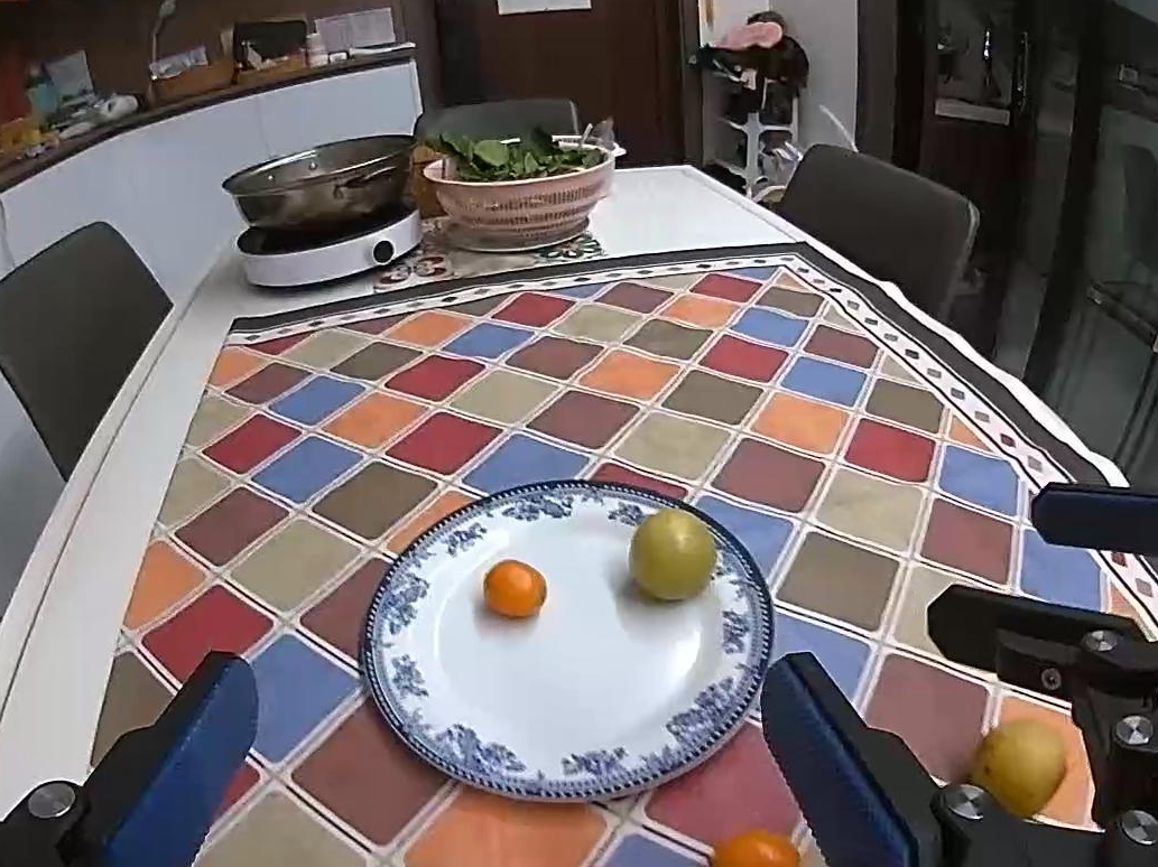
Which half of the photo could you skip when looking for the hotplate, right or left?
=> Right
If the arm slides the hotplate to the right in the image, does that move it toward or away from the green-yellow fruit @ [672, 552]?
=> Toward
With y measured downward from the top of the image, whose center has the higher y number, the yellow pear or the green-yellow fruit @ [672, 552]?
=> The yellow pear
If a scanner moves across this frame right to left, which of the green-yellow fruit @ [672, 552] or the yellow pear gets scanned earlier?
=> The yellow pear
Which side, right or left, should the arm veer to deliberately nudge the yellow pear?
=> Right
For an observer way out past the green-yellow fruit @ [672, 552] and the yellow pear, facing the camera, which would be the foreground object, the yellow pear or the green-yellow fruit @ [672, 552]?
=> The green-yellow fruit
